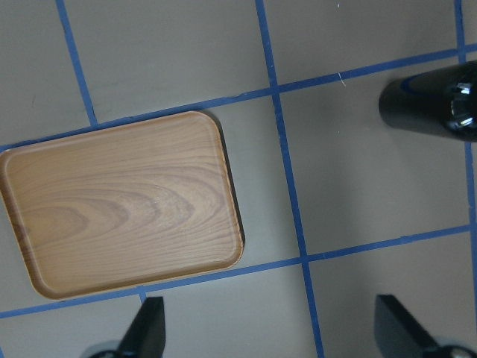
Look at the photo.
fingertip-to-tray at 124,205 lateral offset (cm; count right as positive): -17.3
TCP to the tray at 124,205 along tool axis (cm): 31.7
